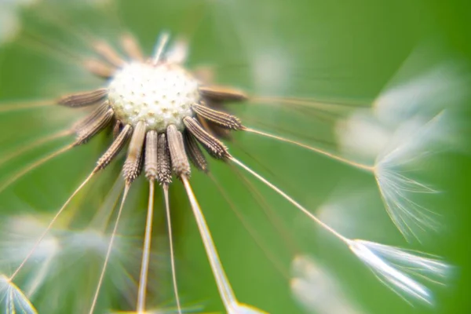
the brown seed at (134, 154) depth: 0.06 metres
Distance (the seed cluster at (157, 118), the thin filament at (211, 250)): 0.01 metres
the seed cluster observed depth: 0.06 metres
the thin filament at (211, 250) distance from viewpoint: 0.06 metres
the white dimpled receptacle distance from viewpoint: 0.06 metres
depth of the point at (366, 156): 0.07 metres
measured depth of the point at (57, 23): 0.07 metres
